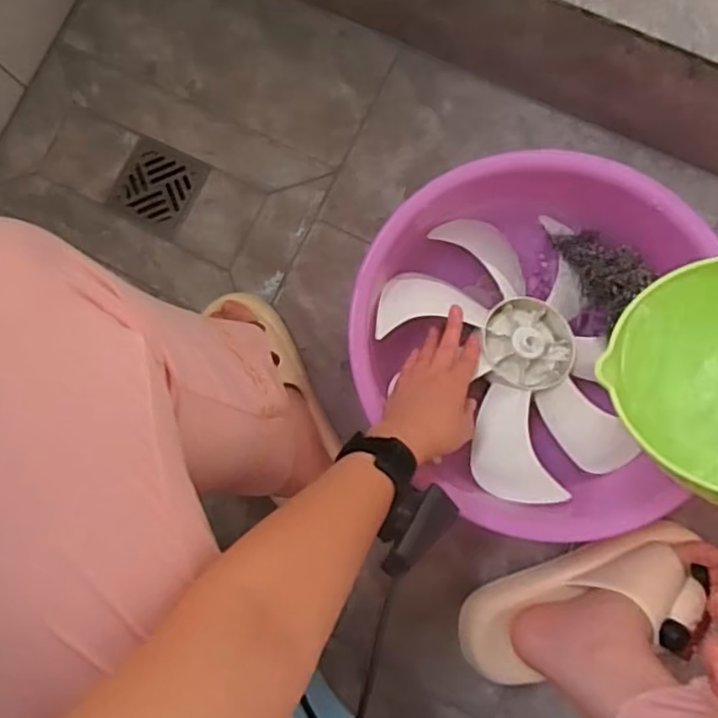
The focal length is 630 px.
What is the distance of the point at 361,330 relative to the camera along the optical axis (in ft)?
1.945

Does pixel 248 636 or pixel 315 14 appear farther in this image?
pixel 315 14

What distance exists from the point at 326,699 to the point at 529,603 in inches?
8.44

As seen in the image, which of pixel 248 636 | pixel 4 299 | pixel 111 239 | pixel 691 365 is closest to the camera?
pixel 4 299

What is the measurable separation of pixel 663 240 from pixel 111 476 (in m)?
0.534

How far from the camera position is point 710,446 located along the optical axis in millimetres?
521

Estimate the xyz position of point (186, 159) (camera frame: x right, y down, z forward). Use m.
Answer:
(-0.205, -0.237, 0.708)

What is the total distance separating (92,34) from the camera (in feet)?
2.275

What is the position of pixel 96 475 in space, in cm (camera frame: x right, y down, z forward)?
(-12.6, 5.5, 29.9)

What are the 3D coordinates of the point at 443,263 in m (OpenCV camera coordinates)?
(0.088, -0.104, 0.681)

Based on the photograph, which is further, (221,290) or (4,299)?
(221,290)

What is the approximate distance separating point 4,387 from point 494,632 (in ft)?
1.748

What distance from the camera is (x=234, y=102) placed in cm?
70.4

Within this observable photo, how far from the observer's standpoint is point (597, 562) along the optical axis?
670mm

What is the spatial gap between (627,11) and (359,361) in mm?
377

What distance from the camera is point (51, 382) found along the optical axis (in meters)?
0.282

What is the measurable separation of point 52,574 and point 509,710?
561 mm

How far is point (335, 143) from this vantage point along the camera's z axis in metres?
0.704

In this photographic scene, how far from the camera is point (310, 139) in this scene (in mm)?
704

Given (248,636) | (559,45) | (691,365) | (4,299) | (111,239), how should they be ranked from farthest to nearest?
(111,239) → (559,45) → (691,365) → (248,636) → (4,299)

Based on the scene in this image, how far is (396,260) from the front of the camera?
64.8 cm

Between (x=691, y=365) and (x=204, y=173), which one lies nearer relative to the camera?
(x=691, y=365)

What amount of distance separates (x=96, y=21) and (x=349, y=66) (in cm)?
31.3
